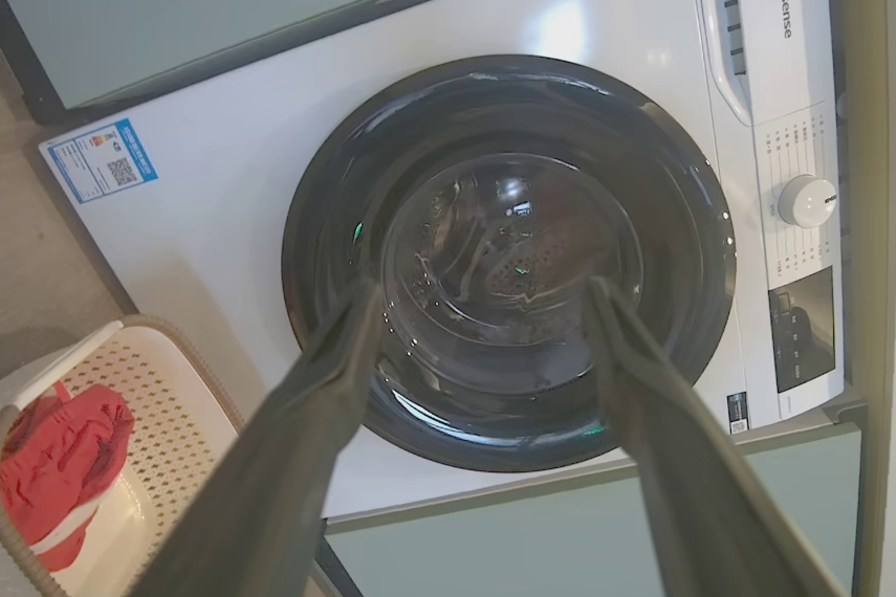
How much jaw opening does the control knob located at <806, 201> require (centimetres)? That'd be about 6 centimetres.
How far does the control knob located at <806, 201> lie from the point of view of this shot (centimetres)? About 52 centimetres from the camera.
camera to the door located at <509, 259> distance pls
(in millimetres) Looks like 582 millimetres.
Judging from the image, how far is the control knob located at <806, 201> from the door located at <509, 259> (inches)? They're about 12 inches apart.
